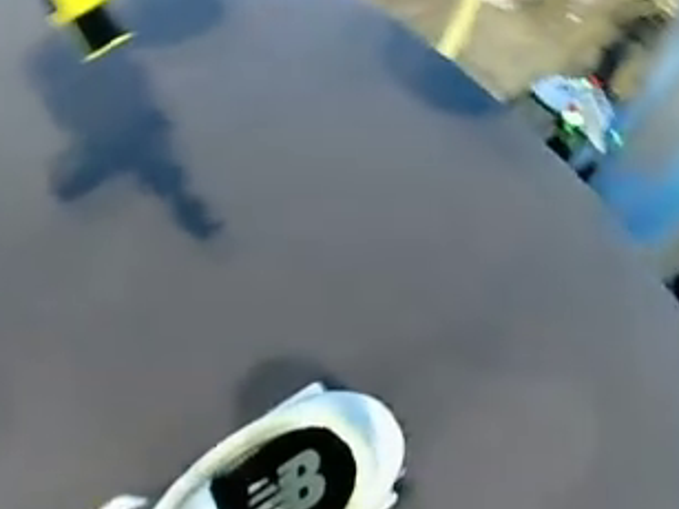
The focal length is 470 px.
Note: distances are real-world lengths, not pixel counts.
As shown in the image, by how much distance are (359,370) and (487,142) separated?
0.227m

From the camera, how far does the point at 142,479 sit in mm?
262

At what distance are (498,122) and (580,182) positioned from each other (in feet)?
0.293

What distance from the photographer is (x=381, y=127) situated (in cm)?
38.5

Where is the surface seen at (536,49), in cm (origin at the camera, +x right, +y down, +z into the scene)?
(75.7, -83.5, 160.2)

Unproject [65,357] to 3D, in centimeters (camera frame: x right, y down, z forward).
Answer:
(-20.0, 6.7, 29.3)

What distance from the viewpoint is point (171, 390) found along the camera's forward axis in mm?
288

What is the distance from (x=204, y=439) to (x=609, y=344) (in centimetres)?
30.8

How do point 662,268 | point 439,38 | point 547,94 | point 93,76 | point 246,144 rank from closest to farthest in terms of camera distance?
point 246,144, point 93,76, point 662,268, point 547,94, point 439,38

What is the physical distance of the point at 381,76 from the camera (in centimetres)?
41.1

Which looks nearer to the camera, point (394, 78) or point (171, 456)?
point (171, 456)

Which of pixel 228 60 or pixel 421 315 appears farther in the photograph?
pixel 228 60

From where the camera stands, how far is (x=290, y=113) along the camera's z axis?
38.7 cm

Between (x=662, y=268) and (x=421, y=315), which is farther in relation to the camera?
(x=662, y=268)

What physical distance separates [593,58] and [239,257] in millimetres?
1920

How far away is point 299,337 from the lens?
0.308 metres

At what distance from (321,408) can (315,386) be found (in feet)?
0.344

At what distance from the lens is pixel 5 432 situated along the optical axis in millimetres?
266

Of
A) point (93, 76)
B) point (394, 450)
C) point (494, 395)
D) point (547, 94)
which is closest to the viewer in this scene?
point (394, 450)

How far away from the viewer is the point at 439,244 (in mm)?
342

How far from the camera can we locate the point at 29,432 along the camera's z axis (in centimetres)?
26.8

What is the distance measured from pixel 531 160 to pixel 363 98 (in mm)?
154

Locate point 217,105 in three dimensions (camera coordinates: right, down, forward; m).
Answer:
(-0.104, -0.135, 0.389)
